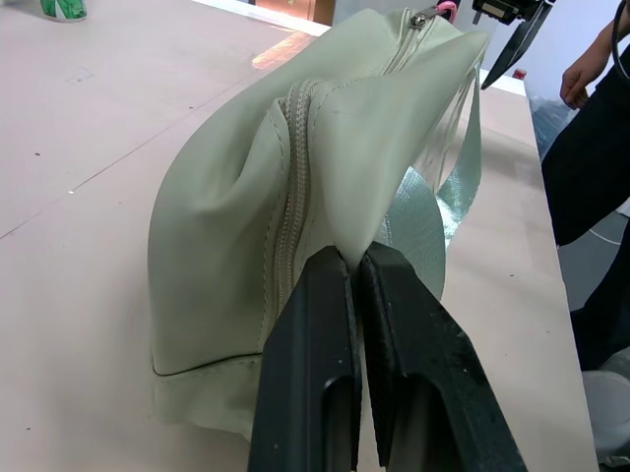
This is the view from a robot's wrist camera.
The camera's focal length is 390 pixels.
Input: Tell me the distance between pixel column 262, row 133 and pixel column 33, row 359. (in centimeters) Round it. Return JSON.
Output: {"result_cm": 18}
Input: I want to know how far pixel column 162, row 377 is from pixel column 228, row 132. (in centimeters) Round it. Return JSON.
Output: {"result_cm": 9}
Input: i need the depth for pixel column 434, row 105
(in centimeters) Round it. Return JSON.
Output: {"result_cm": 11}
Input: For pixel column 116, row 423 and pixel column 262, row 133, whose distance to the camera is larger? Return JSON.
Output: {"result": "pixel column 116, row 423"}
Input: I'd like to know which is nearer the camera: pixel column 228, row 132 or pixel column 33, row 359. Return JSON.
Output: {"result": "pixel column 228, row 132"}
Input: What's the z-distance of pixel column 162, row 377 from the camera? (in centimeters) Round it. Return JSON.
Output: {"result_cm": 13}
